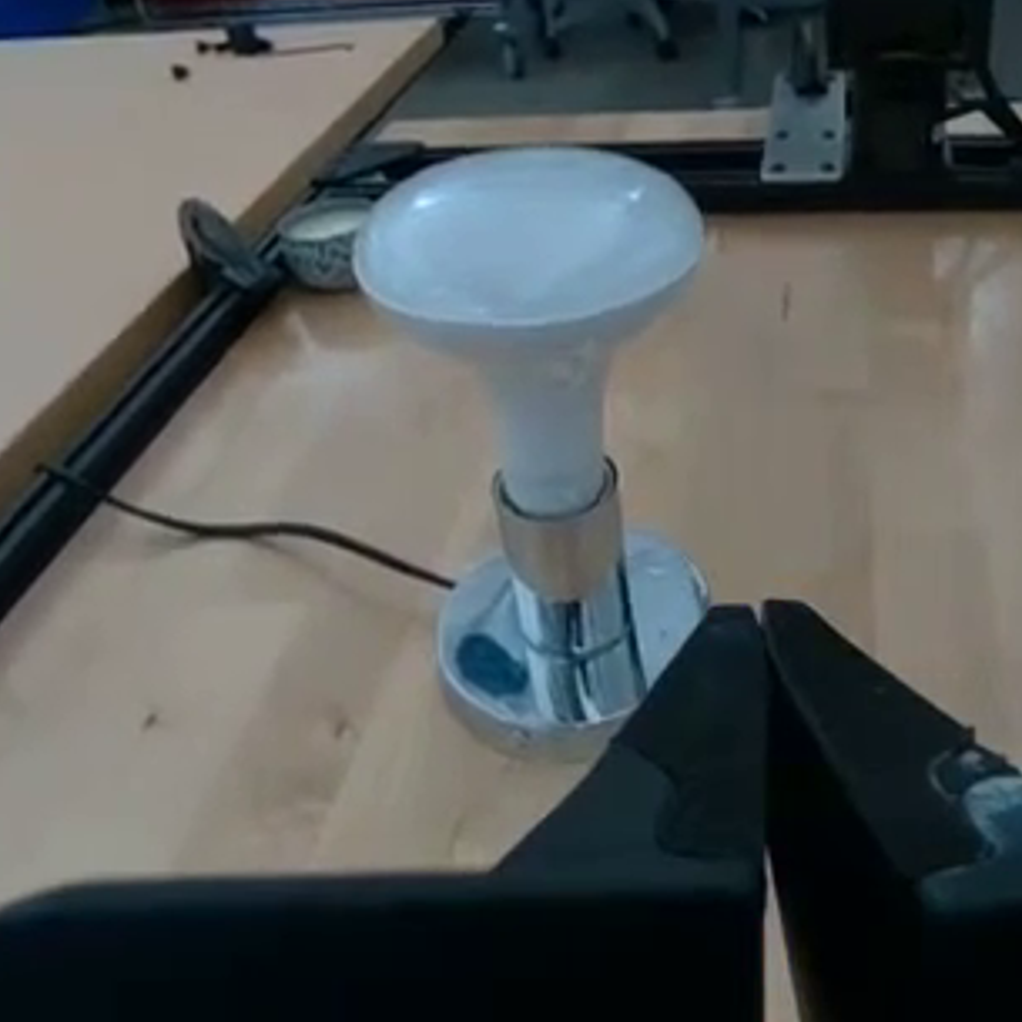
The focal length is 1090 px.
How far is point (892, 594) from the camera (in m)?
0.406
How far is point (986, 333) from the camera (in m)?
0.545
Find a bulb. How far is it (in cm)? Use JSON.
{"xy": [531, 249], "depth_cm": 28.1}
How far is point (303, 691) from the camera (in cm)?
38.7
